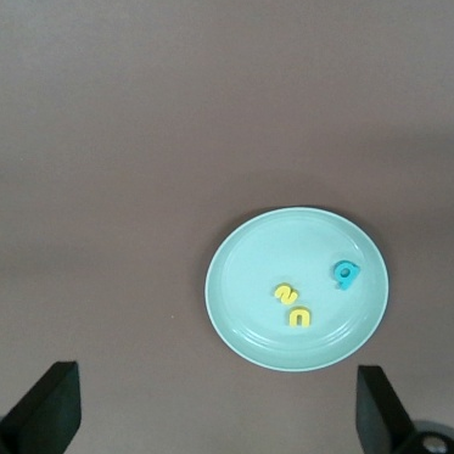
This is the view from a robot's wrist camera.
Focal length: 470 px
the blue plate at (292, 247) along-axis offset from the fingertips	35.2cm.
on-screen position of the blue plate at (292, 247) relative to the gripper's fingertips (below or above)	Above.
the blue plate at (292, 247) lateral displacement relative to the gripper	5.7cm right.
